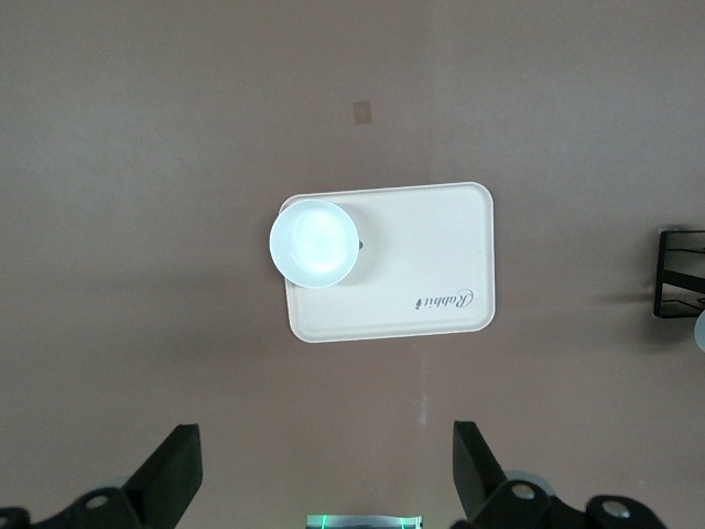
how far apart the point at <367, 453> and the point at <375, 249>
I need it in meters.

Close to 0.330 meters.

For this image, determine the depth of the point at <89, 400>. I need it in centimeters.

About 67.1 centimeters.

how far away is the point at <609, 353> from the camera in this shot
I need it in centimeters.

About 65.2 centimeters from the camera.

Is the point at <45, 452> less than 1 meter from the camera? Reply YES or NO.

YES

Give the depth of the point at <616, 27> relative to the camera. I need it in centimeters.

Looks like 57.1 centimeters.

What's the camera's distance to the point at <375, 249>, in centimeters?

Close to 62.6 centimeters.

